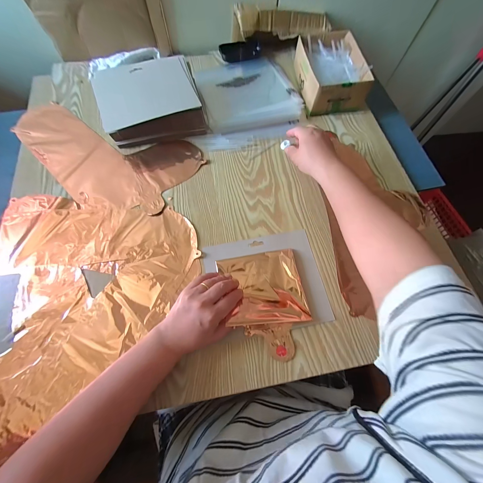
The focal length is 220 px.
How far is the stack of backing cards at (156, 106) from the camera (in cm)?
49.0
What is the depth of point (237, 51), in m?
0.58
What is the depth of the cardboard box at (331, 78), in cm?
53.0
